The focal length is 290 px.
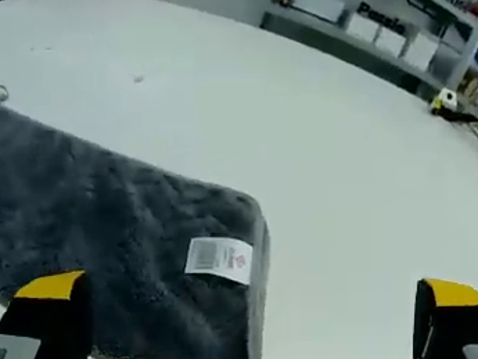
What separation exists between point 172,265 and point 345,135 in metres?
0.359

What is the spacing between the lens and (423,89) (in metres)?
2.220

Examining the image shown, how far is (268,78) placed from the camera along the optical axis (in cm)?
53.2

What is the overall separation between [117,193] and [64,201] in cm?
4.6

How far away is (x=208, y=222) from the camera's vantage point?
23.1 centimetres

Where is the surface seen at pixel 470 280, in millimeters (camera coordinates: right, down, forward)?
(289, 139, 270)

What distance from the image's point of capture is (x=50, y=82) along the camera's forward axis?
328mm

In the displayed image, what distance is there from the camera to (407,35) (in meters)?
1.948

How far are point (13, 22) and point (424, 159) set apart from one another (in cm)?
93.3

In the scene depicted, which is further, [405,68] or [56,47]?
[405,68]

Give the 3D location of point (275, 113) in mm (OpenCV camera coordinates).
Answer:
(54, -100, 430)

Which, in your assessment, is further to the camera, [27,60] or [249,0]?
[249,0]

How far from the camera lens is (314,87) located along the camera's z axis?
56.9 cm

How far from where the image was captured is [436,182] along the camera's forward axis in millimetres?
429

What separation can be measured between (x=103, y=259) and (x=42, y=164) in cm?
11.5

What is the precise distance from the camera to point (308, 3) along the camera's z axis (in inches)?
73.15

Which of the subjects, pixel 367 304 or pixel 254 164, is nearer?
pixel 367 304
